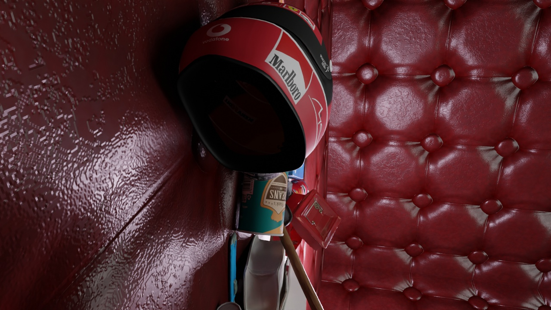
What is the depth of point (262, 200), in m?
0.79
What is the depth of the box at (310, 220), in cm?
109.8
